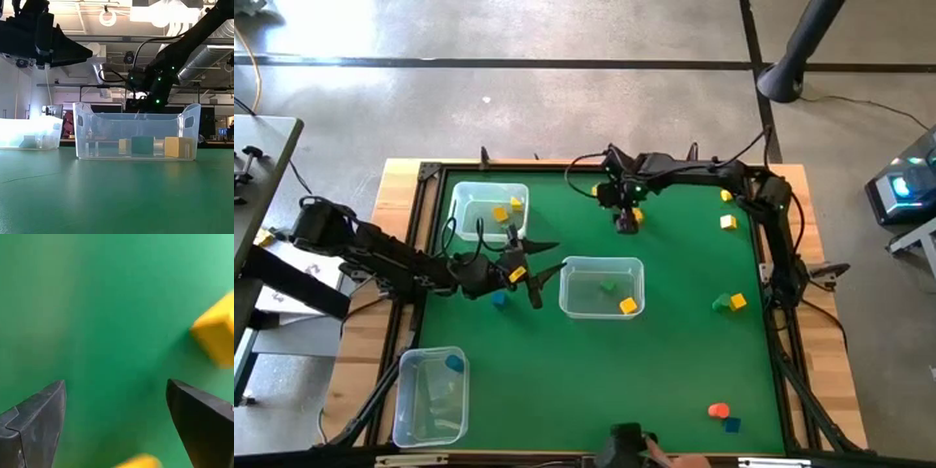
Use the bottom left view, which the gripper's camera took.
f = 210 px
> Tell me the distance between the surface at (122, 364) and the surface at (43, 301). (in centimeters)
That's roughly 5.3 centimeters.
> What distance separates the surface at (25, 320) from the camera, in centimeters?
Close to 10.6 centimeters.
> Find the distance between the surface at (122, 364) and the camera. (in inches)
Depth: 4.5 inches.
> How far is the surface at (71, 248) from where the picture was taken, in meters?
I'd estimate 0.109 meters.
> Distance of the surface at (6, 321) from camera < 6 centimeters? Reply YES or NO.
NO.
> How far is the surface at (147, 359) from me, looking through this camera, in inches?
Roughly 4.6 inches.
